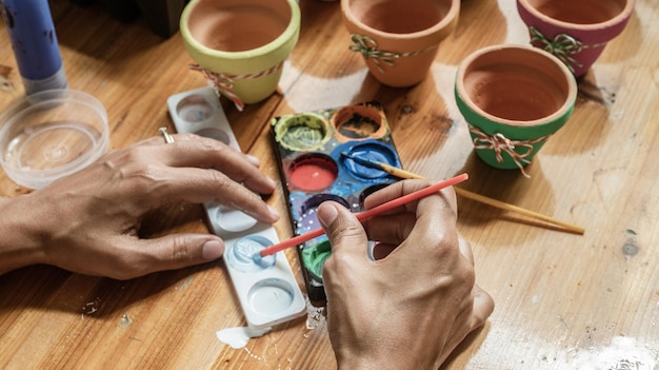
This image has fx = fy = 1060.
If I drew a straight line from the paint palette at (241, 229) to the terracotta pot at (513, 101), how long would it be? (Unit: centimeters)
19.4 centimeters
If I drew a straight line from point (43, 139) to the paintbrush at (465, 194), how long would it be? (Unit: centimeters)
27.8 centimeters
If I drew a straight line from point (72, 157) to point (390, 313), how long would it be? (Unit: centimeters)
26.0 centimeters
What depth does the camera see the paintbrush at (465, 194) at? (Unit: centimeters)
65.8 centimeters
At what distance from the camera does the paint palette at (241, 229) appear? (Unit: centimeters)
64.5 centimeters
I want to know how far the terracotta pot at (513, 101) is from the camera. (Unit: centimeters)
68.4 centimeters
